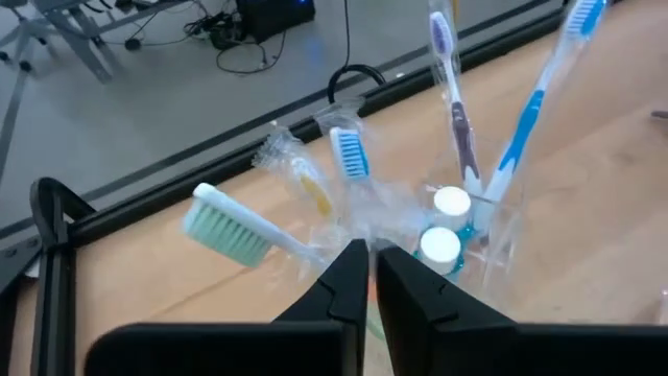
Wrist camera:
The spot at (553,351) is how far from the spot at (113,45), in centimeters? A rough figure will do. 327
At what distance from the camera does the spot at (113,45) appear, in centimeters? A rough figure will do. 257
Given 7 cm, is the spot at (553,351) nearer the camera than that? Yes
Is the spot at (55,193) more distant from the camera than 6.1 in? Yes
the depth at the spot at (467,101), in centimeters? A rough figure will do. 40
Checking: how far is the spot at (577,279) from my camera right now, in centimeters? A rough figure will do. 26
